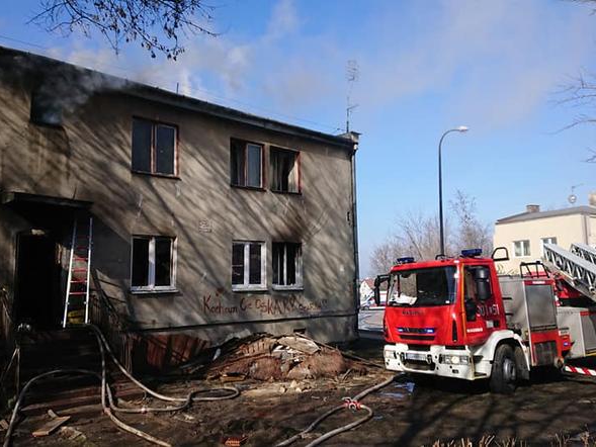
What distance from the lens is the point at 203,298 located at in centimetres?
1422

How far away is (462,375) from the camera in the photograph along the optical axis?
9716 millimetres

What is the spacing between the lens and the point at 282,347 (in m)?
13.3

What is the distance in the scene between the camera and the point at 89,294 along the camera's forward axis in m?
11.9

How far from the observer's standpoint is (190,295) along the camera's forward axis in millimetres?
13939

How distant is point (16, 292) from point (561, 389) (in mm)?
11804

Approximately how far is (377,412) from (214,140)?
913 cm

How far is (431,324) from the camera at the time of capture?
33.5 feet

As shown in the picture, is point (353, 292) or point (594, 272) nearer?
point (594, 272)

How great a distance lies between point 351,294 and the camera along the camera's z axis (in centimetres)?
1829

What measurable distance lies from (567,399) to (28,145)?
1237 cm

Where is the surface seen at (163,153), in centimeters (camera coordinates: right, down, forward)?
(-367, -192, 1405)

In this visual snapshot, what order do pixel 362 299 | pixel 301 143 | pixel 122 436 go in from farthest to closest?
pixel 362 299 > pixel 301 143 > pixel 122 436

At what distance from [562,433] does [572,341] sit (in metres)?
4.78

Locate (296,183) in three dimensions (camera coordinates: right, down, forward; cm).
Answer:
(-3, -134, 1728)

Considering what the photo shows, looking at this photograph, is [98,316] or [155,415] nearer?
[155,415]

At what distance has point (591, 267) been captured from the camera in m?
12.0

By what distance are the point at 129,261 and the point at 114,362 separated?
2.97 meters

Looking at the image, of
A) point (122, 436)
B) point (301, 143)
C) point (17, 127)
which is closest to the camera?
point (122, 436)

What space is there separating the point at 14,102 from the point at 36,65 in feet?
3.23

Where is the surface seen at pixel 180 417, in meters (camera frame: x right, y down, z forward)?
(-2.01, 3.32, 8.83)

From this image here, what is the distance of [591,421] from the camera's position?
8.28 meters

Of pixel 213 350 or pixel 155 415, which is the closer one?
pixel 155 415
